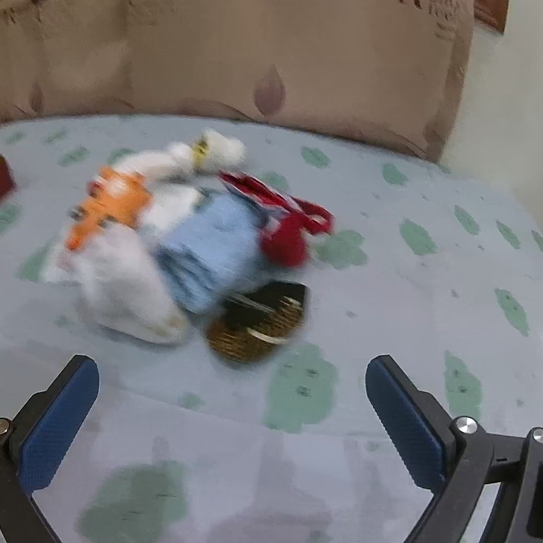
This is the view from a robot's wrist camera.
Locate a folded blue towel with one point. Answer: <219, 251>
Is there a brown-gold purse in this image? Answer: Yes
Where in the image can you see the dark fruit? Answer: Not found
